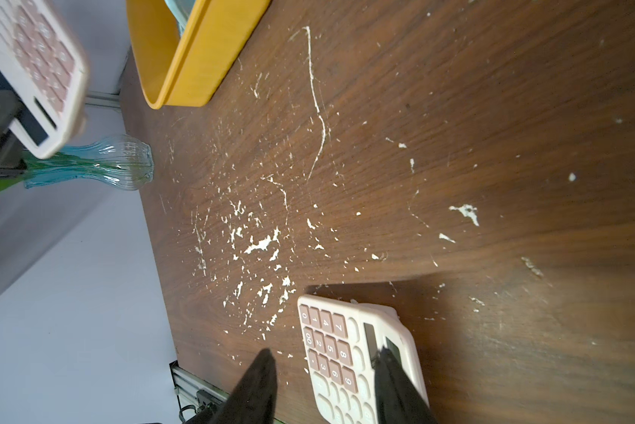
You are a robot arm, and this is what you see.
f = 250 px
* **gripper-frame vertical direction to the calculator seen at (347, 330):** down
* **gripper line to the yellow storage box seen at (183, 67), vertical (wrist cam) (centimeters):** up: 10
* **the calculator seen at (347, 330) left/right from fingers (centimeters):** right: 2
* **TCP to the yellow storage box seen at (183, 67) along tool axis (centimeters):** 23
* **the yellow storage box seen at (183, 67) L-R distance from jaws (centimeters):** left: 14
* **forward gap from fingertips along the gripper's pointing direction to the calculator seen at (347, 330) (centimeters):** 9
